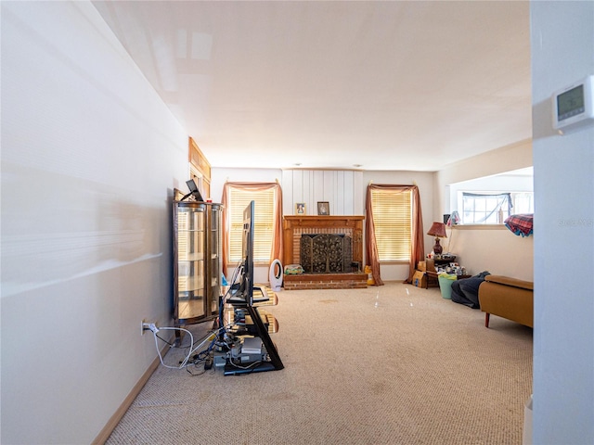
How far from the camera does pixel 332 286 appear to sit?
5648 millimetres

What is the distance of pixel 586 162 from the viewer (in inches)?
25.7

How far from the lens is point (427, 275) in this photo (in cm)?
575

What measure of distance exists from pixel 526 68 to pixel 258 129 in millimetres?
2544

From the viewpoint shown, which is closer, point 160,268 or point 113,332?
point 113,332

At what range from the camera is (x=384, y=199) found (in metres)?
6.39

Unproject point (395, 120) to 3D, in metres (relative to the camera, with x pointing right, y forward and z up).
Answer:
(1.09, 3.29, 1.12)

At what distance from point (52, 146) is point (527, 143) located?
5.07 metres

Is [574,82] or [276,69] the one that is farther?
[276,69]

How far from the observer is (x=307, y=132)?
12.1 feet

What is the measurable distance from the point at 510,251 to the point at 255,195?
4414 mm

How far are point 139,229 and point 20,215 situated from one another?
114 cm

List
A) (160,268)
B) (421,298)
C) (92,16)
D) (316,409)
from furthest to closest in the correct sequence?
(421,298) > (160,268) > (316,409) > (92,16)

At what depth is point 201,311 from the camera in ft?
9.96

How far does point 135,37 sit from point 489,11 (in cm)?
202

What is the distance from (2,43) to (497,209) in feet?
21.7

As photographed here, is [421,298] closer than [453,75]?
No

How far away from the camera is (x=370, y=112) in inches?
120

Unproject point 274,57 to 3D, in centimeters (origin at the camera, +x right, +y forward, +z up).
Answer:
(-15, 203, 113)

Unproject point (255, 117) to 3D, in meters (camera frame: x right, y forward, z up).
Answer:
(-0.44, 3.16, 1.12)

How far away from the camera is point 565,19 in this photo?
69cm

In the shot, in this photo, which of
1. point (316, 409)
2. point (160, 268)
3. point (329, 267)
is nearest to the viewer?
point (316, 409)

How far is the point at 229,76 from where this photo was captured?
90.1 inches
